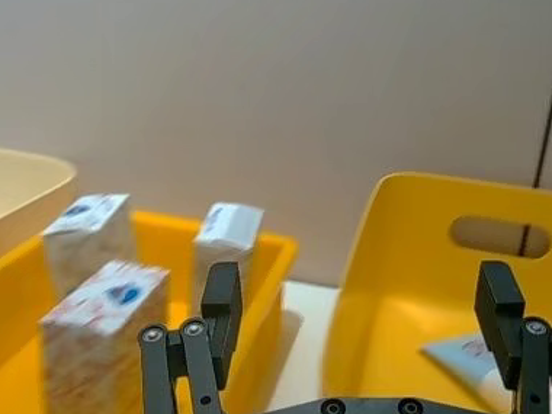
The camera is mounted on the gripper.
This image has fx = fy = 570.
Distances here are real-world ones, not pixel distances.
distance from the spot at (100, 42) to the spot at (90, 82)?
Close to 1.5 inches.
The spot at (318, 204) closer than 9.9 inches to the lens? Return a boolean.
false
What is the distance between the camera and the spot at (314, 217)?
Somewhere near 19.5 inches.
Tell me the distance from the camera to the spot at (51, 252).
About 13.9 inches from the camera.
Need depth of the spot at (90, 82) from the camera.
19.9 inches, roughly.
